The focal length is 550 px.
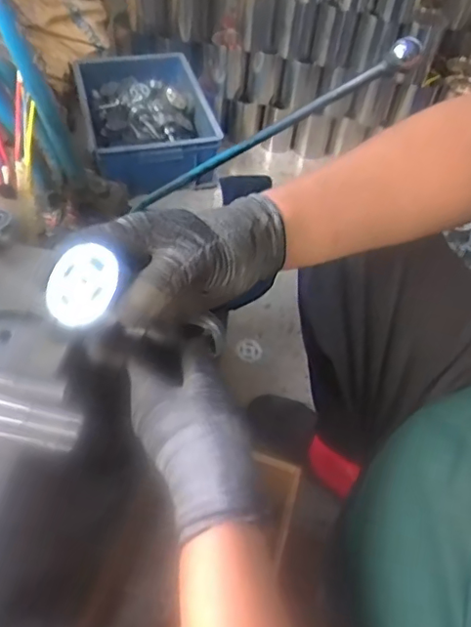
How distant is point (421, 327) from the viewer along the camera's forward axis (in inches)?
23.41

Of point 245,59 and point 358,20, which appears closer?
point 358,20

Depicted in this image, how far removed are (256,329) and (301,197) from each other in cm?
64.1

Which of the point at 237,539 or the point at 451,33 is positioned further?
the point at 451,33

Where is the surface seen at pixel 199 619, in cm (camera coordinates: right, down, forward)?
(-2.1, 18.2, 33.6)

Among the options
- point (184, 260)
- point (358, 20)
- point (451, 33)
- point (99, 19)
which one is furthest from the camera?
point (99, 19)

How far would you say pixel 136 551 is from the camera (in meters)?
0.748

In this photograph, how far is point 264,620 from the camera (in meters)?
0.343

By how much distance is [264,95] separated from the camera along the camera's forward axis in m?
1.308

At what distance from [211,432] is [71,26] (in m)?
1.317

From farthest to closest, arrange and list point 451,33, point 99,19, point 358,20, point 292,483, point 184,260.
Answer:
point 99,19, point 451,33, point 358,20, point 292,483, point 184,260

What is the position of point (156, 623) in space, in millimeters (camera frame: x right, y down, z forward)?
(-102, 401, 732)

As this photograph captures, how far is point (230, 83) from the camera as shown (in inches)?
51.53

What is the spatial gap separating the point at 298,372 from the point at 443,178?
24.12 inches

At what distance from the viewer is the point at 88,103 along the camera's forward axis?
131.5 centimetres

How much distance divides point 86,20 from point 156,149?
0.491m

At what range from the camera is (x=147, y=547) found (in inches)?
29.99

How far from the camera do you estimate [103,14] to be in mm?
1401

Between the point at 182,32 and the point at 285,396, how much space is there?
962 millimetres

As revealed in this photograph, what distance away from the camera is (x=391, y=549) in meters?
0.425

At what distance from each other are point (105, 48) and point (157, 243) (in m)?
1.267

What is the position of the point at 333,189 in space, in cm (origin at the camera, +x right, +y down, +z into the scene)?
(7.4, -9.4, 41.7)

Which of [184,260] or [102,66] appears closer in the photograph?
[184,260]
